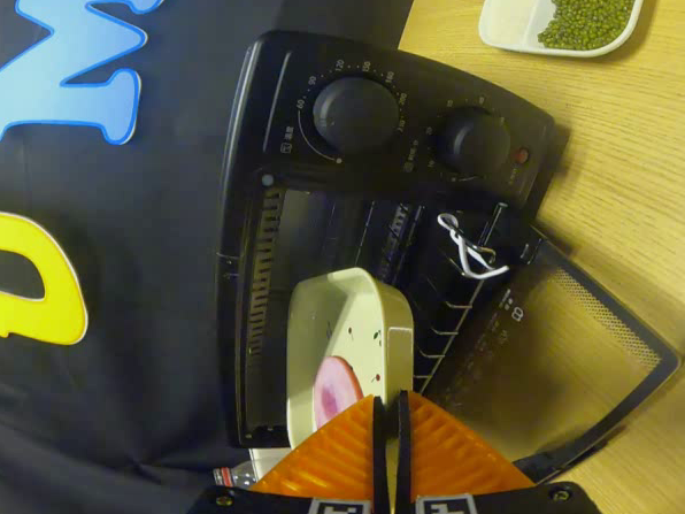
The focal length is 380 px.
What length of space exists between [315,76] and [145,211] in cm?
44.1

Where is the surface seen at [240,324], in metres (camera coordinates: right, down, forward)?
(-0.058, 0.044, 0.201)

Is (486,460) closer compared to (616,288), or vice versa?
(486,460)

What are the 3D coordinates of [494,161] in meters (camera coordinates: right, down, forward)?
(0.073, -0.053, 0.162)

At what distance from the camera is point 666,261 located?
125mm

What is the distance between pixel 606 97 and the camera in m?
0.150

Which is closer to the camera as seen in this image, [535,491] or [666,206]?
[535,491]

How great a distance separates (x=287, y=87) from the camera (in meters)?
0.135

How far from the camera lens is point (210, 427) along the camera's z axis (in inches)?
30.11

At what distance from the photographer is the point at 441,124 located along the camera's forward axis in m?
0.158

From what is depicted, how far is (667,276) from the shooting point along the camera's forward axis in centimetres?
12.5

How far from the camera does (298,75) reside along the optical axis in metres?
0.133

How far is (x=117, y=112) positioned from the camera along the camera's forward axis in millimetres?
374

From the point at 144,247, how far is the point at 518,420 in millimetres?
549

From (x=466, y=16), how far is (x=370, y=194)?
0.862 feet

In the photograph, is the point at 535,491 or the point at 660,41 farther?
the point at 660,41

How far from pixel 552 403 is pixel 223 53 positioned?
0.490 metres
